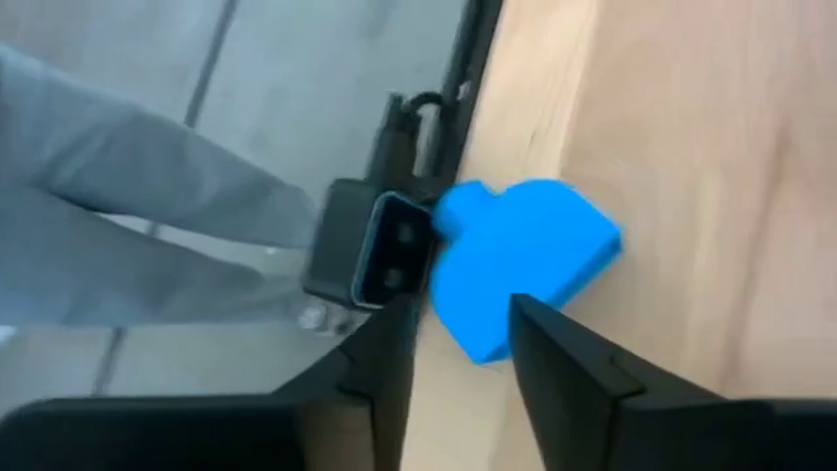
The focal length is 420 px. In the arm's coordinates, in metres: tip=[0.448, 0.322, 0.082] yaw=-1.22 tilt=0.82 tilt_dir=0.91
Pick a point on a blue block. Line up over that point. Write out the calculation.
Blue block: pixel (523, 263)
Where the gripper would land: (499, 323)
Error right in the image ~ 0.009 m
Error up in the image ~ 0.017 m
Image right, in the arm's axes = (cos(yaw), sin(yaw)) = (cos(-1.22), sin(-1.22)) = (0.344, -0.939)
Image up, in the arm's axes = (-sin(yaw), cos(yaw)) = (0.939, 0.344)
Move = error right * image right + error up * image up = 0.009 * (0.344, -0.939) + 0.017 * (0.939, 0.344) = (0.019, -0.003) m
Goal = tip + move = (0.448, 0.322) + (0.019, -0.003) = (0.467, 0.319) m
Length of the move = sqrt(0.019**2 + (-0.003)**2) = 0.019 m
Lined up to begin with (within 0.02 m)? 0.019 < 0.02, so yes
